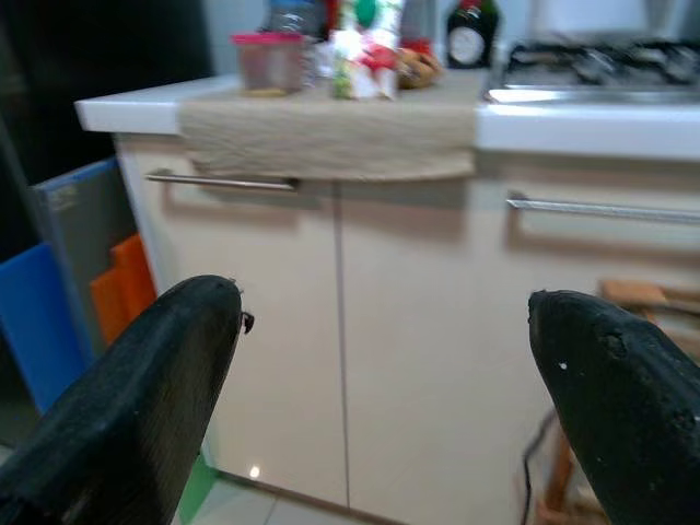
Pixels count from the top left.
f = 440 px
range to the carton at (366, 49) (cm):
47
sensor-to-spot at pixel (366, 222) distance (cm):
52
the spot at pixel (587, 243) or the spot at pixel (657, 465) in front:
spot at pixel (657, 465)
less depth (the spot at pixel (632, 422) vs the spot at pixel (356, 96)):
spot at pixel (632, 422)
depth reading for the spot at pixel (579, 85) (cm):
46
